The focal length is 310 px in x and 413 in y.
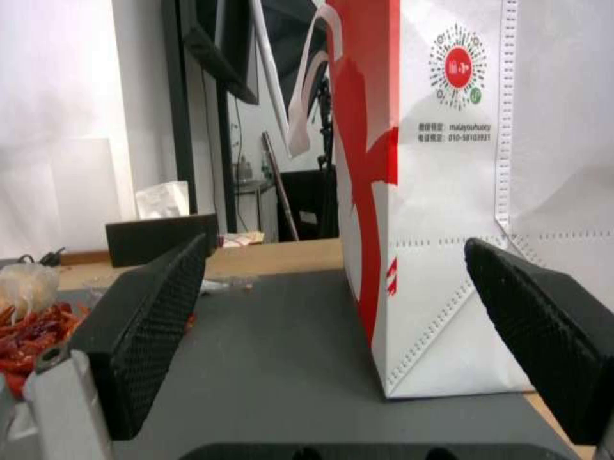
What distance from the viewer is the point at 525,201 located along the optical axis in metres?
0.222

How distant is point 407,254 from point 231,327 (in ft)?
0.841

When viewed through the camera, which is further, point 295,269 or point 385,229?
point 295,269

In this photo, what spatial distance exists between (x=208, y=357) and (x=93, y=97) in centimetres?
70.6

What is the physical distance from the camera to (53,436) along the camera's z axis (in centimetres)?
6.1

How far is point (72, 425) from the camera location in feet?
0.203

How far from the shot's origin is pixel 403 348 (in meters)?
0.237

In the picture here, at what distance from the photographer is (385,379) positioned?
24.2 centimetres

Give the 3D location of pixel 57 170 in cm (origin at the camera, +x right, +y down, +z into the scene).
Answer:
(-60.6, -10.9, 75.0)

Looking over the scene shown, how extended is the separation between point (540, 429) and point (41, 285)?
0.639 metres

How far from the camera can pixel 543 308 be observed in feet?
0.268

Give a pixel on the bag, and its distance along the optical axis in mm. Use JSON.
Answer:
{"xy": [442, 192], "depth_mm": 224}

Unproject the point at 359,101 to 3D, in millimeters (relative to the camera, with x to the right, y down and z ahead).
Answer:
(47, -86, 275)

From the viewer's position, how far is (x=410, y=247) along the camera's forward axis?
229 mm

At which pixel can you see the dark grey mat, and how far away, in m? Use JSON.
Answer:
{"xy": [281, 357], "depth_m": 0.326}

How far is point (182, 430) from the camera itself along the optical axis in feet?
0.809

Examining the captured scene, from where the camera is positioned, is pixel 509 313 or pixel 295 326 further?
pixel 295 326

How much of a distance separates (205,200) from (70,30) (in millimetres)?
521

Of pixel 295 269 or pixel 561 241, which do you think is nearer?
pixel 561 241
